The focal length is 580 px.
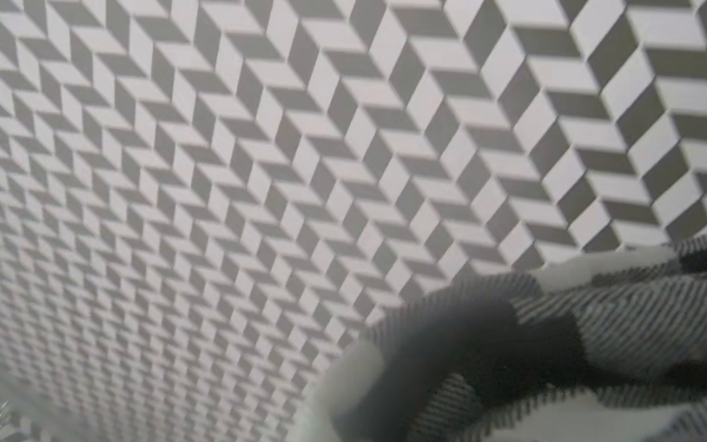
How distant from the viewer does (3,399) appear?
0.81m

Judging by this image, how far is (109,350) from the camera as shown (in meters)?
0.66

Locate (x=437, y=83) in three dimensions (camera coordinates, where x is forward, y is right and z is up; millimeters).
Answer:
(317, 42, 67)

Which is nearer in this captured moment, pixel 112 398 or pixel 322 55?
pixel 322 55

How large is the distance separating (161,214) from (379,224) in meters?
0.18

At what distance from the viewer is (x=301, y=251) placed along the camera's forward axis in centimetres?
43.6

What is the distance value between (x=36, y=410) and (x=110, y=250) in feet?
1.61

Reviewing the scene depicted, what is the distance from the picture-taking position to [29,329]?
0.68 meters

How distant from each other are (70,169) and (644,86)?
0.40 metres

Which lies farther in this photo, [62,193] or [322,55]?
[62,193]

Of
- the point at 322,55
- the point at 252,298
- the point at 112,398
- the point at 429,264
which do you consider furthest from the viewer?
the point at 112,398

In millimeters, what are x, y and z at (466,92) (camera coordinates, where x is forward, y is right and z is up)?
(317, 57, 63)

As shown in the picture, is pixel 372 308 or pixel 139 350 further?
pixel 139 350

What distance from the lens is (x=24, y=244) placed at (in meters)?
0.55

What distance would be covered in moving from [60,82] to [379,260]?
0.26 meters

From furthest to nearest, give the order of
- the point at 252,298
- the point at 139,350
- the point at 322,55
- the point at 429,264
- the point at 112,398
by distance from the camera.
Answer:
1. the point at 112,398
2. the point at 139,350
3. the point at 252,298
4. the point at 429,264
5. the point at 322,55

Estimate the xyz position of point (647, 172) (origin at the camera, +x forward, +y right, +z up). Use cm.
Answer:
(32.5, 14.9, 2.3)

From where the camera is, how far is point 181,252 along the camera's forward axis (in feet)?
1.58

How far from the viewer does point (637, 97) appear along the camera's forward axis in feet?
0.99

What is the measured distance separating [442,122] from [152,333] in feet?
1.32

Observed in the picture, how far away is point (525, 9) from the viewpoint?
0.928 feet

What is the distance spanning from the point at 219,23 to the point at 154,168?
139 millimetres

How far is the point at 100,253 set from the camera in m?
0.52
